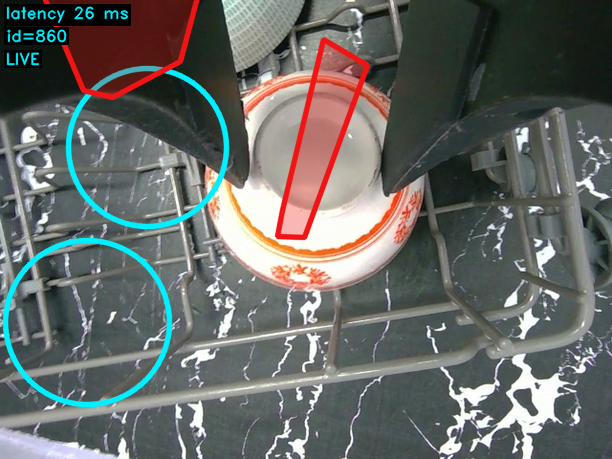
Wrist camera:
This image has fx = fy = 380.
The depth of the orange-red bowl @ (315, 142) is 0.13 m.
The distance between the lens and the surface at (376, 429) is 0.22 m.
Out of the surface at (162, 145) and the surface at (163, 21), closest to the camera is the surface at (163, 21).
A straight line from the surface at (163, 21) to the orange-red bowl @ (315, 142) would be 0.07 m long.
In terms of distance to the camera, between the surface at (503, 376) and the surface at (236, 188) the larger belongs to the surface at (503, 376).
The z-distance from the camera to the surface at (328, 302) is 0.22 m.
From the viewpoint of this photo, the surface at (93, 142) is 0.23 m away.
